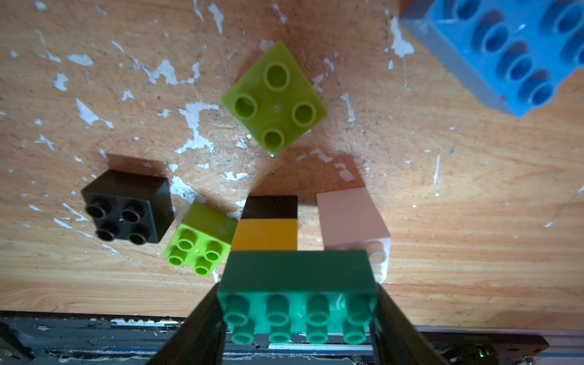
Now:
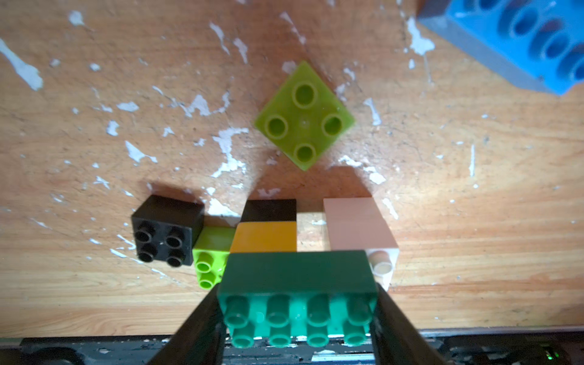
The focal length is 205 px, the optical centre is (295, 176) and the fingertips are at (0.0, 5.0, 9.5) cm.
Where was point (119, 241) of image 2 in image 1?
[64, 210]
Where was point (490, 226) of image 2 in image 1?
[446, 233]
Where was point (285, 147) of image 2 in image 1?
[253, 130]
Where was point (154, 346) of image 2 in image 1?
[101, 325]
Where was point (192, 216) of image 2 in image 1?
[152, 191]
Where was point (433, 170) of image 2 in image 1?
[400, 174]
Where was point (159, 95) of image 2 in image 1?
[118, 53]
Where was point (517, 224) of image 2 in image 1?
[469, 235]
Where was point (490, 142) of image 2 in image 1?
[454, 154]
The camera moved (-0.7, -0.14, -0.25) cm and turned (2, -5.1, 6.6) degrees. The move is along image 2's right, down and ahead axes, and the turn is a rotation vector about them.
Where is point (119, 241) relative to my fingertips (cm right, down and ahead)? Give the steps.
Same point in image 1: (64, 210)
Lens distortion: small
With the camera's turn undone = (64, 210) rotated by (-2, 5.1, -6.6) degrees = (105, 237)
Disparity in x = 105 - 119 = -14 px
Pixels from centre = 105 - 295 = -190 px
Depth = (focal length * move right - pixels from centre * move ahead) / disparity = (205 * (-0.7) - (-190) * (-0.25)) / (-14) = (-143.5 - 47.5) / (-14) = -191 / (-14) = 13.6 cm
Right of the camera ~ -11.7 cm
Down from the camera ~ 4.1 cm
Offset = (right, down, depth) - fingertips = (-11.7, 4.1, 13.6) - (0.0, 5.0, 9.5) = (-11.7, -0.9, 4.1) cm
Between the fingers? no
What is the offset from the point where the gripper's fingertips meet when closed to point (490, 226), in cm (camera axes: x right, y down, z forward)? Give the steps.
Same point in image 1: (446, 233)
Lens distortion: small
With the camera's turn undone = (446, 233) rotated by (-2, 5.1, -6.6) degrees = (485, 225)
Disparity in x = 485 - 490 = -5 px, too small to triangulate
Depth by eye ~ 14.1 cm
Right of the camera ~ 13.5 cm
Down from the camera ~ 3.2 cm
Offset = (right, down, depth) - fingertips = (13.5, 3.2, 14.1) - (0.0, 5.0, 9.5) = (13.5, -1.8, 4.6) cm
Between the fingers? no
